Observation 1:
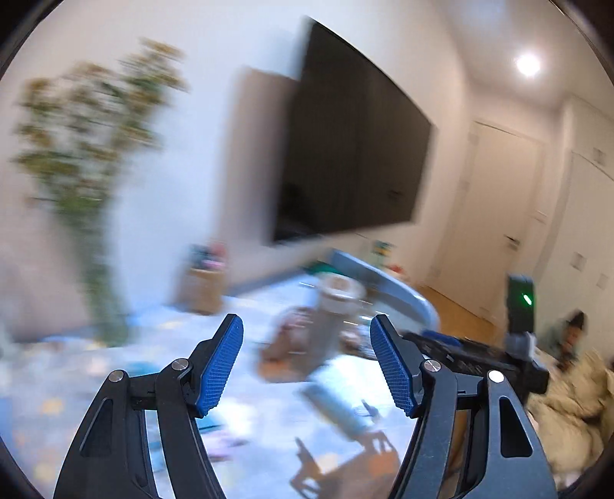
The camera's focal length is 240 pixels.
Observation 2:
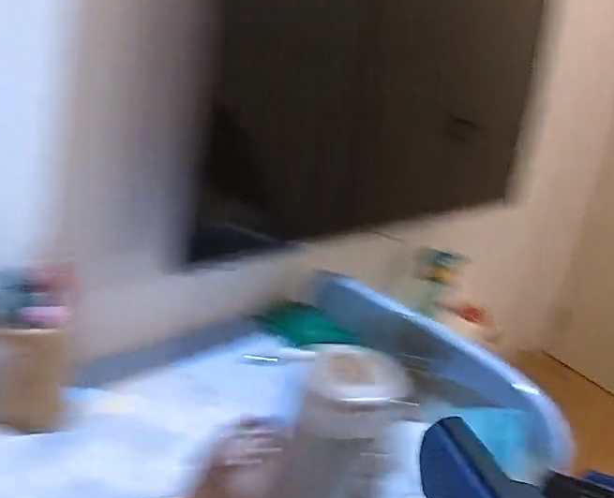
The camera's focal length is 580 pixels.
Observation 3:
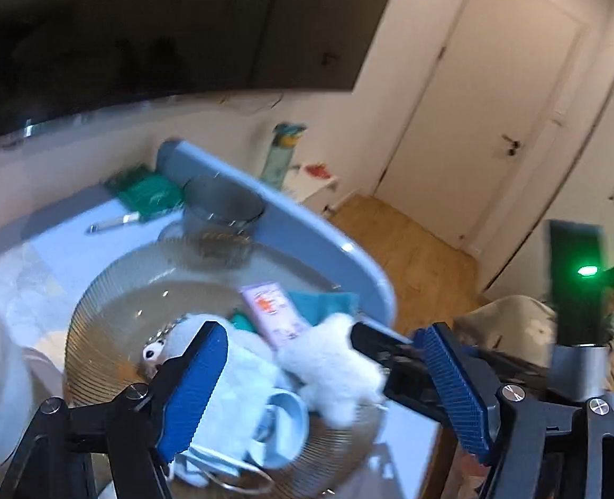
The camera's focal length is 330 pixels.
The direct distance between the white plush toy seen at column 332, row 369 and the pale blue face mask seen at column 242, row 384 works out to 8.3 centimeters.
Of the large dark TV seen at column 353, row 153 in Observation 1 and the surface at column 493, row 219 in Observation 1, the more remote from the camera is the surface at column 493, row 219 in Observation 1.
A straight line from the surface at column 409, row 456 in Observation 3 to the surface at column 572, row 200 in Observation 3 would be 178.7 centimeters long.
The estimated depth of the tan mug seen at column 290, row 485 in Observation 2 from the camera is 38.0 centimeters.
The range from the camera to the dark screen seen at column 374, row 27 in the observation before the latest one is 63.4 centimeters.
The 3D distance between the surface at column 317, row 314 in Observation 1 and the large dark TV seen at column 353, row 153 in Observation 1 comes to 45.4 centimeters.
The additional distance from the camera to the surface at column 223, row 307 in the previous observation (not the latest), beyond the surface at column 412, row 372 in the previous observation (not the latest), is 10.3 centimeters.
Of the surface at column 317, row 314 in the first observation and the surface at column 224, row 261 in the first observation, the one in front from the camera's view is the surface at column 317, row 314 in the first observation.
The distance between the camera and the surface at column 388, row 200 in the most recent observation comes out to 261.2 centimeters.
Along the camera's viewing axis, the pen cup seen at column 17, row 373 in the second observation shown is 45.7 centimeters out.
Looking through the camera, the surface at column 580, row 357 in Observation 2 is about 265.9 centimeters away.
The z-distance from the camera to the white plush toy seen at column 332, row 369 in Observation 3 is 26.0 centimeters.
